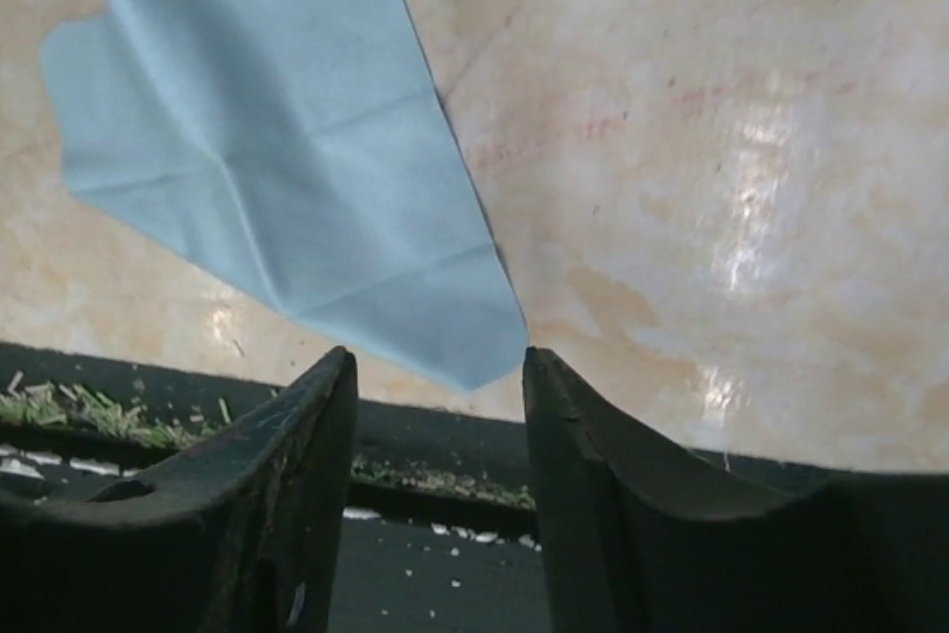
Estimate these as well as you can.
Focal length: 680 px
Input: I'm aiming for the light blue cloth at (248, 116): left or right from here?
Output: left
Input: What's the remaining forward stroke to the light blue cloth at (248, 116)? (Unit: centimetres)
Output: 8.4 centimeters
